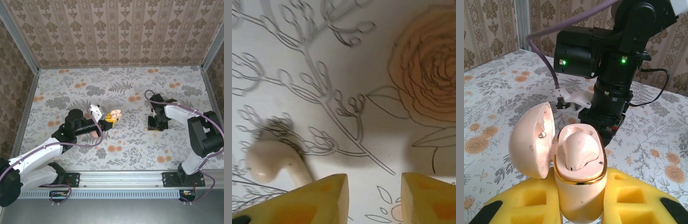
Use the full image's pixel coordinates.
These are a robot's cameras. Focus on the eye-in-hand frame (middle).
How far to the side of the end effector does the loose earbud at (270,160) lie? Use millimeters. No need to be exact. Tell me briefly. Looks like 38 mm left.
Range to the loose earbud at (270,160)? Use millimeters. No need to be exact. Tell me briefly. It's roughly 95 mm from the lens.
How far vertically does the loose earbud at (270,160) sit from the gripper's forward line, in the gripper's own frame? Use millimeters. No need to be exact. Tell me briefly. That's 7 mm up, gripper frame.
